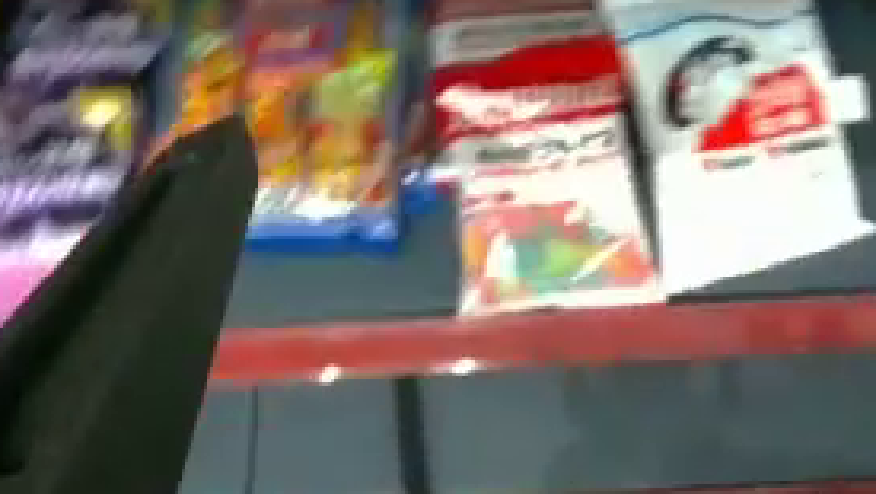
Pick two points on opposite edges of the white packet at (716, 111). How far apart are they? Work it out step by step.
Actual span ≈ 12.5 cm
Edges: (641, 129), (830, 85)
Span in the image = √((830 - 641)² + (129 - 85)²) = 194 px
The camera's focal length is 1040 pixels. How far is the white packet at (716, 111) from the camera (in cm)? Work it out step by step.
Distance = focal length × actual span / span in the image = 1040 × 12.5 / 194 = 67.0 cm
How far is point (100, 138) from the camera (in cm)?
66.6
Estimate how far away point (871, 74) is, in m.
0.709
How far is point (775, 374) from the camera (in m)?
1.045
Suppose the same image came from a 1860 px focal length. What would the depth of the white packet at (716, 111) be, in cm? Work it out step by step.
Distance = focal length × actual span / span in the image = 1860 × 12.5 / 194 = 119.8 cm
